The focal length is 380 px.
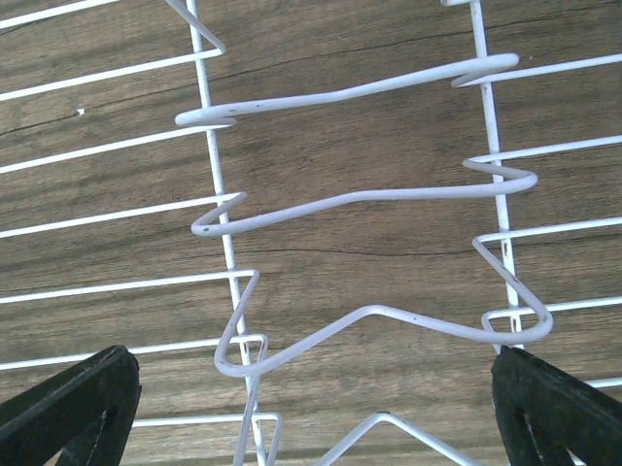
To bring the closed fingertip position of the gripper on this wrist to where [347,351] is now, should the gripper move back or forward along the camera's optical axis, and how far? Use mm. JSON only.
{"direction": "forward", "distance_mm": 81}

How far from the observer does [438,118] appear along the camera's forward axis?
167 millimetres

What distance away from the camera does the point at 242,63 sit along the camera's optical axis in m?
0.18

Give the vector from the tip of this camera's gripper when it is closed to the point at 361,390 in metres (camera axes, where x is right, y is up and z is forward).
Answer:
(0.023, -0.039, 0.081)

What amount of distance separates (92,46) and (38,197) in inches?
3.16

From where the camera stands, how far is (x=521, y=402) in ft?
0.27

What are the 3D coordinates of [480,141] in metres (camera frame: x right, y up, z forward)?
(0.075, 0.040, 0.166)

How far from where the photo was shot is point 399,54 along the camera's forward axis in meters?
0.17

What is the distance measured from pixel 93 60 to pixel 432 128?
0.544 feet

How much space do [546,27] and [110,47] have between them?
20.0 cm

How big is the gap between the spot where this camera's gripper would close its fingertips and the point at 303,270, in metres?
0.08

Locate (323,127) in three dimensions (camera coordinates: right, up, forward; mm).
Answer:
(6, 48, 173)

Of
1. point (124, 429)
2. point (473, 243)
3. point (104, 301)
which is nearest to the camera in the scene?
point (124, 429)

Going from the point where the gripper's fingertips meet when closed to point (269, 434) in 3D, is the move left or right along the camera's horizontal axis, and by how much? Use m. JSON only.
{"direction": "left", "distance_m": 0.021}

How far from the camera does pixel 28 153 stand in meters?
0.19

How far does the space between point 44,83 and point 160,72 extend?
0.06 metres

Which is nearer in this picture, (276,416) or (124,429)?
(124,429)

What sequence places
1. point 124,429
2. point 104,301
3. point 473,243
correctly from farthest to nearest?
point 104,301 > point 473,243 > point 124,429

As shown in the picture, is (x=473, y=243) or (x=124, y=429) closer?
(x=124, y=429)

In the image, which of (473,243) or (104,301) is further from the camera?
(104,301)

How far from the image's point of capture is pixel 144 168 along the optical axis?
183mm

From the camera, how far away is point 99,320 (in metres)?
0.19

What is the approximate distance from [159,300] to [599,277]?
0.658ft

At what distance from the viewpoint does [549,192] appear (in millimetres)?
163

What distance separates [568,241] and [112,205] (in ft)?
0.69

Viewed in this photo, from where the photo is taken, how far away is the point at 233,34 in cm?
17.6

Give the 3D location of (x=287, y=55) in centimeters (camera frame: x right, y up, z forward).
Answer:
(-1.0, 8.2, 17.3)
